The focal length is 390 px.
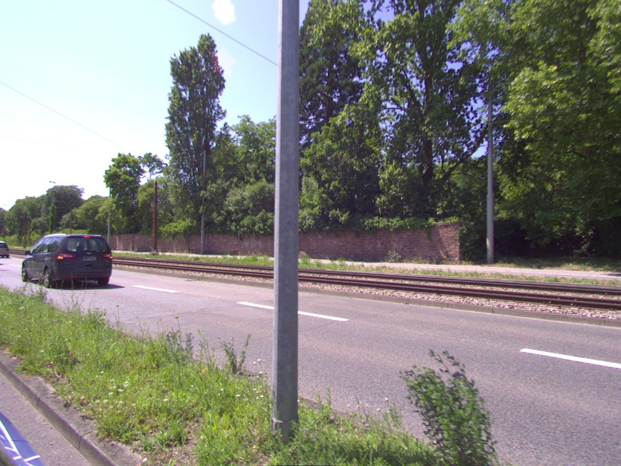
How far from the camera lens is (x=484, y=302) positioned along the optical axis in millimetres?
9778

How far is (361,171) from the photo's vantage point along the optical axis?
27.7m

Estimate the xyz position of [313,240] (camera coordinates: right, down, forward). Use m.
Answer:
(0.22, 0.55, 29.13)

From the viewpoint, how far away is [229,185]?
3775 centimetres

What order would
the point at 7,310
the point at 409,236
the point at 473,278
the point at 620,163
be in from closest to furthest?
the point at 7,310 → the point at 473,278 → the point at 620,163 → the point at 409,236

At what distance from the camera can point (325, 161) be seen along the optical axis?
2698 cm

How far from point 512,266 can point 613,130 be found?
7485mm

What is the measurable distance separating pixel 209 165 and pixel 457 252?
1100 inches

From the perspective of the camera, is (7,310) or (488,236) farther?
(488,236)

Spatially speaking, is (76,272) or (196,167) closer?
(76,272)

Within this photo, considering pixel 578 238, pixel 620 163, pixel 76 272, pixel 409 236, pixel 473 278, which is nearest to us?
pixel 76 272

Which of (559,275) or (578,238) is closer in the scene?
(559,275)

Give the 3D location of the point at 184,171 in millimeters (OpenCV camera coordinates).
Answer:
(-12726, -6073, 38859)

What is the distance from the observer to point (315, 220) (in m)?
28.6

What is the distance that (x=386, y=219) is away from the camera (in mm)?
25262

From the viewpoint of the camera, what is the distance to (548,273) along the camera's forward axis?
57.1 ft

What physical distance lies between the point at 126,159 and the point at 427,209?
4335 cm

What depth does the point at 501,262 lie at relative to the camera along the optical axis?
21.7 meters

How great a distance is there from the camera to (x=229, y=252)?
36.6 metres

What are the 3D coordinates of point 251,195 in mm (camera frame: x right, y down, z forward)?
(-5172, -3239, 34016)

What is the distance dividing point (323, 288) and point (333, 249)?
1495 centimetres

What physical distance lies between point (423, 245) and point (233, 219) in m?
18.7

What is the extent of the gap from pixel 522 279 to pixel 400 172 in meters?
10.2
